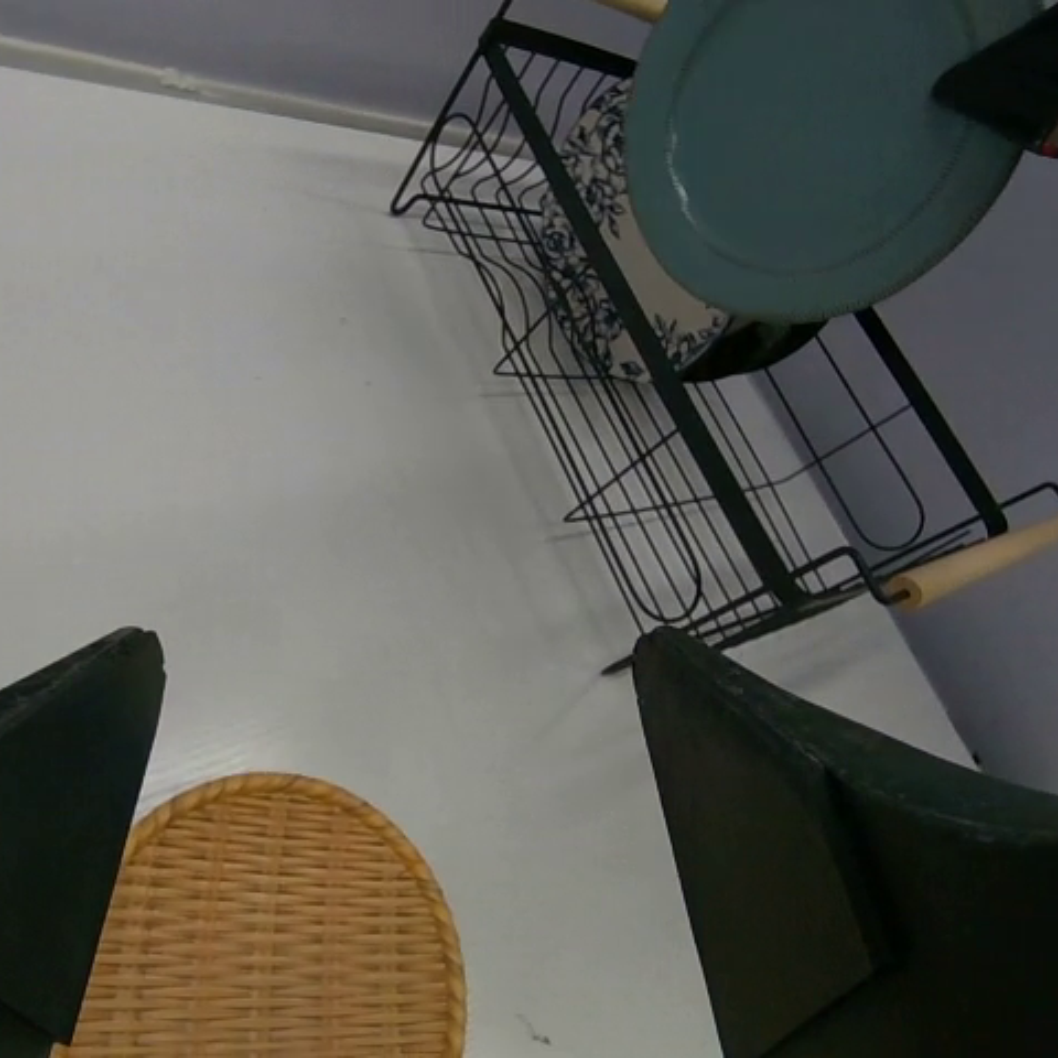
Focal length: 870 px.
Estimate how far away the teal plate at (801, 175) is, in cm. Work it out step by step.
True span ≈ 20.5 cm
Edge pixels: (627, 160), (1017, 160)
Span in pixels = 1017 - 627 = 390 px
Distance = focal length · true span / span in pixels = 870 · 20.5 / 390 = 45.7 cm
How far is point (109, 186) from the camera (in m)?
0.520
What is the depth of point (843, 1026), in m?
0.079
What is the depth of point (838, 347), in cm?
82.8
